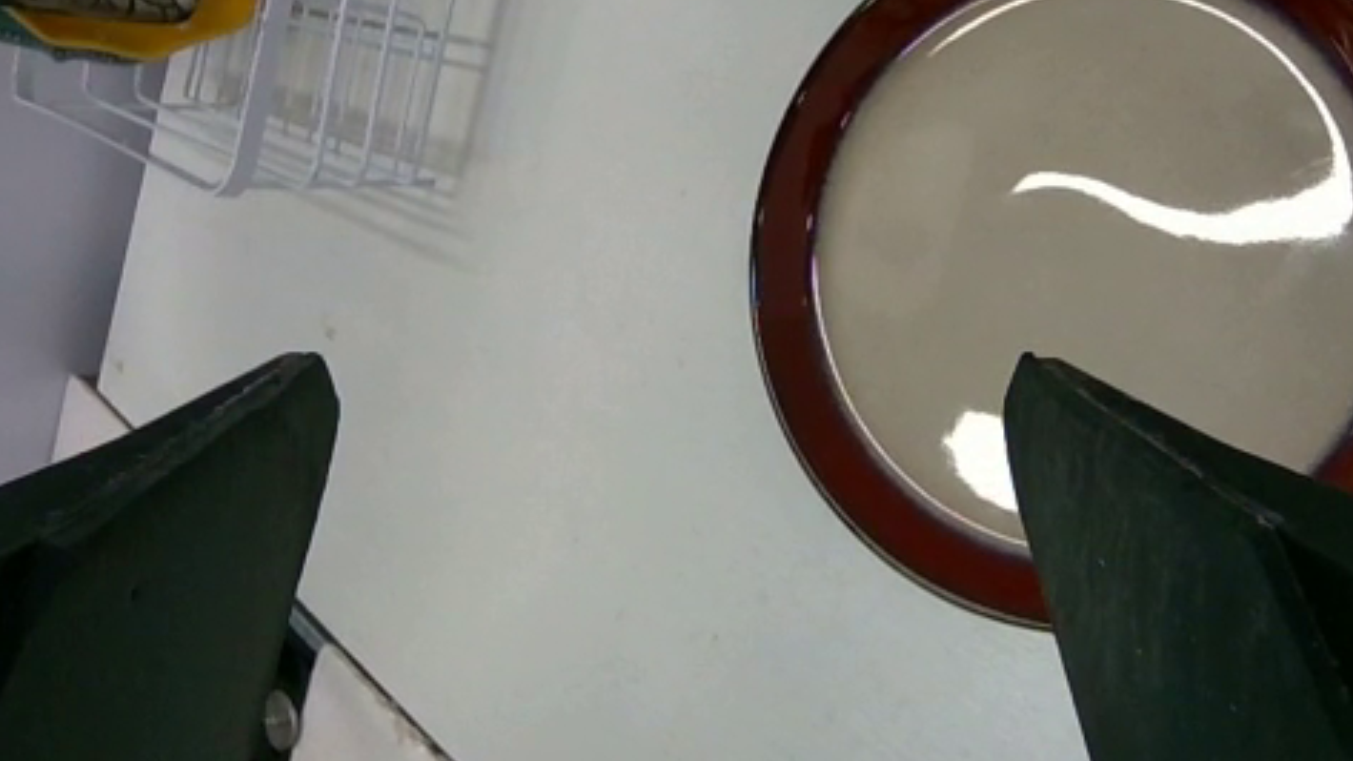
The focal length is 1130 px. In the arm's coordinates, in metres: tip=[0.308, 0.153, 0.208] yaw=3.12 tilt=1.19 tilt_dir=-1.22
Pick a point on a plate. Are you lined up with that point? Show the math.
Plate: pixel (1119, 138)
Spot straight below the gripper: (1193, 401)
Gap right in the image ≈ -0.014 m
Gap up in the image ≈ 0.074 m
Image right, in the arm's axes = (cos(yaw), sin(yaw)) = (cos(3.12), sin(3.12)) = (-1.000, 0.022)
Image up, in the arm's axes = (-sin(yaw), cos(yaw)) = (-0.022, -1.000)
Move = gap right × image right + gap up × image up = -0.014 × (-1.000, 0.022) + 0.074 × (-0.022, -1.000) = (0.012, -0.074) m
New position = tip + move = (0.308, 0.153) + (0.012, -0.074) = (0.320, 0.079) m
Length of the move = √(0.012² + (-0.074)²) = 0.075 m
Lined up (within 0.02 m)? 0.075 ≥ 0.02, so no
